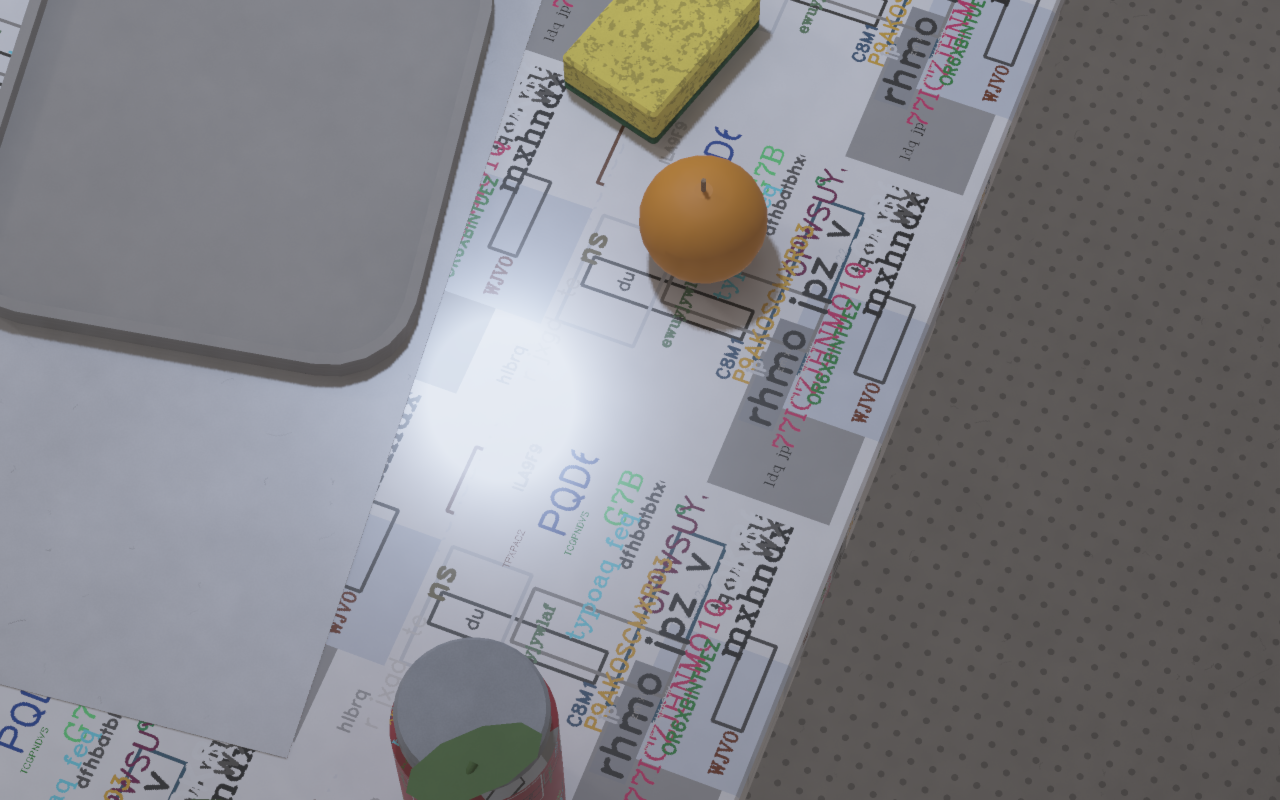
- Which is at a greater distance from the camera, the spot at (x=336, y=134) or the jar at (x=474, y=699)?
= spot at (x=336, y=134)
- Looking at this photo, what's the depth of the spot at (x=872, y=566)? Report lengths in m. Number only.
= 2.56
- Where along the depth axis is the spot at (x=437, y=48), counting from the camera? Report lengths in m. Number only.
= 1.87
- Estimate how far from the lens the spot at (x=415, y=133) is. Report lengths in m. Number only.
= 1.85
